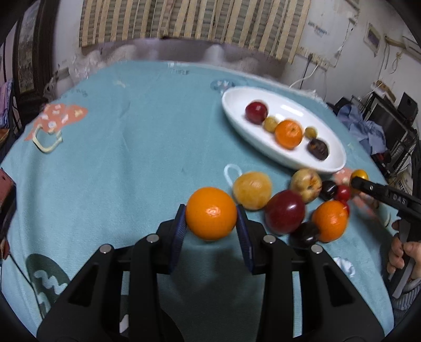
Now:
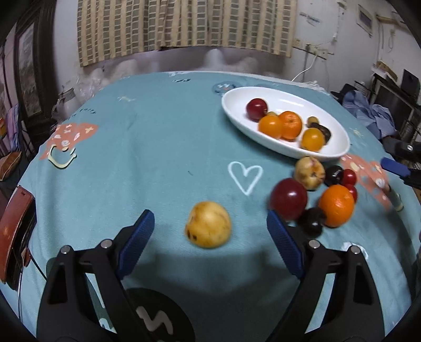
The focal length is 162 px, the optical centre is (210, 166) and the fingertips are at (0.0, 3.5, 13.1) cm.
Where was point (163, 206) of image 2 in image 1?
[153, 205]
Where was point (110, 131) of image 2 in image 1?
[100, 117]
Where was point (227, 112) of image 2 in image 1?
[227, 112]
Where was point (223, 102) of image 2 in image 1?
[223, 101]
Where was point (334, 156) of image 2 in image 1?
[330, 170]
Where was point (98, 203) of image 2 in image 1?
[81, 196]
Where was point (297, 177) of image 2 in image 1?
[294, 189]
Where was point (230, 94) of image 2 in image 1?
[230, 93]
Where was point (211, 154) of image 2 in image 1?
[206, 154]
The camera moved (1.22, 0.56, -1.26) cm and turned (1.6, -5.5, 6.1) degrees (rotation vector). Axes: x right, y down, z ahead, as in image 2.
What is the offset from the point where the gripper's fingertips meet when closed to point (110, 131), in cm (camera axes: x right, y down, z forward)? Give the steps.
Match in image 1: (100, 117)
Lens distortion: too large to triangulate
Depth by eye: about 23.3 cm
Right of the camera: about -17.0 cm
Down from the camera: about -6.0 cm
From the fingertips = (right, down, depth) - fingertips = (-17.0, -6.0, 23.3) - (0.0, 3.5, 13.1) = (-17.0, -9.5, 10.2) cm
Would the fingertips close on that exact spot? no
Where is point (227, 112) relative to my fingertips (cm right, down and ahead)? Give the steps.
Match in image 1: (227, 112)
Lens distortion: small
Corrected for the turn = (227, 112) rotated by (-1.6, 5.5, -6.1) degrees = (237, 114)
Parallax in x = 237 - 227 = 10 px
Pixels from centre = 237 - 210 = 27 px
Depth = (focal length * move right - pixels from centre * move ahead) / parallax = (162 * 1.22 - 27 * (-1.26)) / 10 = (197.64 - (-34.02)) / 10 = 231.66 / 10 = 23.2 cm
Right of the camera: about 2.6 cm
Down from the camera: about -8.1 cm
From the fingertips = (right, down, depth) - fingertips = (2.6, -8.1, 23.2) - (0.0, 3.5, 13.1) = (2.6, -11.6, 10.1) cm
Would the fingertips close on that exact spot? no
